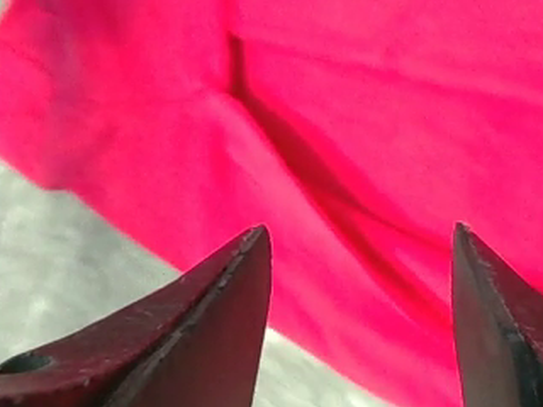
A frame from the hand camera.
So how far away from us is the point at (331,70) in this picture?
27.9 cm.
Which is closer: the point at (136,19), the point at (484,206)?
The point at (484,206).
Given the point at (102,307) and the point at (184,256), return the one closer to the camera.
The point at (184,256).
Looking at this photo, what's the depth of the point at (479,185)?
23.5 cm.
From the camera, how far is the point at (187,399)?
9.3 cm.
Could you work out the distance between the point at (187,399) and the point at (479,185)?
16.9 cm.
